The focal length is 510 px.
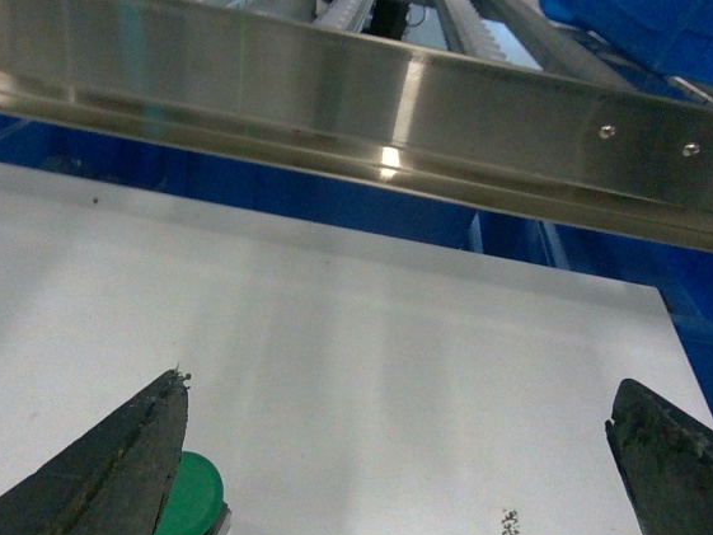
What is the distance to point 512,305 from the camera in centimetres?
42.0

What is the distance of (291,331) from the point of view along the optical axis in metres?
0.364

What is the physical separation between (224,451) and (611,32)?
0.461 meters

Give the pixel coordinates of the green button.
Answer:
(190, 501)

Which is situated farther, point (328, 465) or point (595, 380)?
point (595, 380)

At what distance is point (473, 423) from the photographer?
0.336m

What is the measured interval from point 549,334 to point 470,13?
46.8 cm

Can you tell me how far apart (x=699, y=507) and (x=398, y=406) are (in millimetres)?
267

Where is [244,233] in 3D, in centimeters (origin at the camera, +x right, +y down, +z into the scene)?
(-9.4, -2.9, 42.7)

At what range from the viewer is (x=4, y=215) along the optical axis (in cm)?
39.9

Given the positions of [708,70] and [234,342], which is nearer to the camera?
[234,342]

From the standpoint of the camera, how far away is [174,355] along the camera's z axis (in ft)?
1.098

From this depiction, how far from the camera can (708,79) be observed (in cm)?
39.9

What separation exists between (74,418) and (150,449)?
0.844ft

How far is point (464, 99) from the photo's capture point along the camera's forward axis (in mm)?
332

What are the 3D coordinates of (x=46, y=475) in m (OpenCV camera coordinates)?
(-0.042, 0.028, 0.068)

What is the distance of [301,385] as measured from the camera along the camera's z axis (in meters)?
0.335
